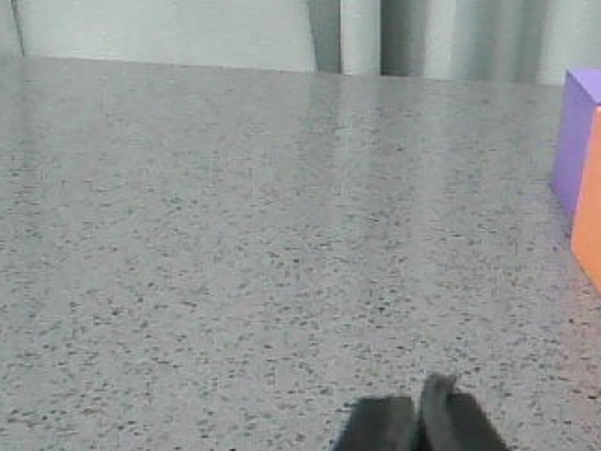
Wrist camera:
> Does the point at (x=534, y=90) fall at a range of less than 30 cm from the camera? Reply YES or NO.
NO
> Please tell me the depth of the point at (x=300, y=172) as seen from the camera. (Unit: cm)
I'd estimate 45.1 cm.
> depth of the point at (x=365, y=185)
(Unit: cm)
I'd say 43.7 cm.
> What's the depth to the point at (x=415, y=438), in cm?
Estimated at 10.7 cm.
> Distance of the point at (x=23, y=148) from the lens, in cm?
Somewhere near 47.4 cm.
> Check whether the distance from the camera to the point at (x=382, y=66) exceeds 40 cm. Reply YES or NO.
YES
